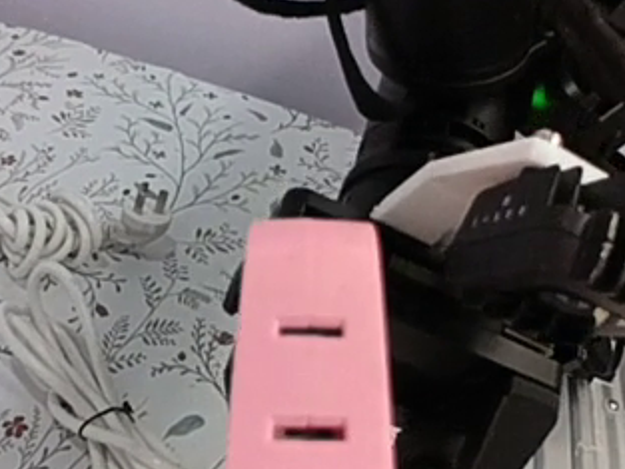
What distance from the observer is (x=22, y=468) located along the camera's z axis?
31.4 centimetres

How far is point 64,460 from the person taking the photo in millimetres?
325

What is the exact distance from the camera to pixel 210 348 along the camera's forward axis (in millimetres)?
413

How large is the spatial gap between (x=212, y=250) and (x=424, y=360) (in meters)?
0.32

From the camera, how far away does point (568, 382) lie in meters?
0.47

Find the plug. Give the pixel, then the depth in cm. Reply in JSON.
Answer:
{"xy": [146, 214], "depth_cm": 46.6}

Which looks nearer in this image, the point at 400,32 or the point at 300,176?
the point at 400,32

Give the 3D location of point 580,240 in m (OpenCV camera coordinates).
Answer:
(0.043, 0.001, 0.104)

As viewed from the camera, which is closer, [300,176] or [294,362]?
[294,362]

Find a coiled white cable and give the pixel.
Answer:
[66,386]

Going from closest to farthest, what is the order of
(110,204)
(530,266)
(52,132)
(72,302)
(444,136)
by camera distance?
1. (530,266)
2. (444,136)
3. (72,302)
4. (110,204)
5. (52,132)

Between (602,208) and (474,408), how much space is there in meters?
0.09

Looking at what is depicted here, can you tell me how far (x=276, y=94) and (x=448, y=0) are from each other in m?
0.59

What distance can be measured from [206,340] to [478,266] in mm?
311

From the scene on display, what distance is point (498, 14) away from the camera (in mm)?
181

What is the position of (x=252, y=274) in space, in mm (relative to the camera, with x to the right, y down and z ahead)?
(-7, 5, 79)

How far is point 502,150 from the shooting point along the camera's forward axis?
13.8 centimetres

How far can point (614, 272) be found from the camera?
104 mm

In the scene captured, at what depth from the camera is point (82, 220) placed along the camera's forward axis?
16.68 inches
